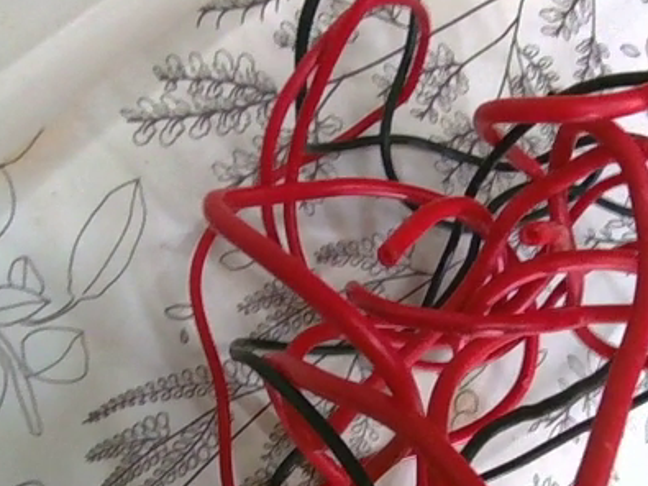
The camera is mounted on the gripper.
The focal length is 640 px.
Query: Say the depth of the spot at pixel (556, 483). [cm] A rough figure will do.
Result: 12 centimeters
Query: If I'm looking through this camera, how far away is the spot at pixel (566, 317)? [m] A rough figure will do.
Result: 0.09 meters
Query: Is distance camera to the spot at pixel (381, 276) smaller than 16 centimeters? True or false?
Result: True
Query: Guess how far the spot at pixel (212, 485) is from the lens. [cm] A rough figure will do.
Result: 10 centimeters
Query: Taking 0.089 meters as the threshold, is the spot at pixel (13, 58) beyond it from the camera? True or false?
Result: False
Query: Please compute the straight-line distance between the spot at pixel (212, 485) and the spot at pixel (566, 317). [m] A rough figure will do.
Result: 0.06 meters
